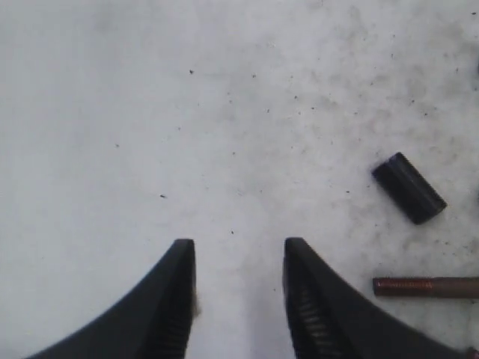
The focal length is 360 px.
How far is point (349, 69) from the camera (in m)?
0.204
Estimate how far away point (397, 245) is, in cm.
18.7
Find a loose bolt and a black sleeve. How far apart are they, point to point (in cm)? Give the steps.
Loose bolt: at (426, 286), depth ≈ 17.7 cm
Black sleeve: at (409, 188), depth ≈ 17.6 cm
Offset across the image ≈ 4.8 cm
Depth offset = 17.7 - 17.6 = 0.1 cm
Distance = sqrt(offset across the image^2 + depth offset^2) = sqrt(4.8^2 + 0.1^2) = 4.8 cm
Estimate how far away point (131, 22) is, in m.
0.231
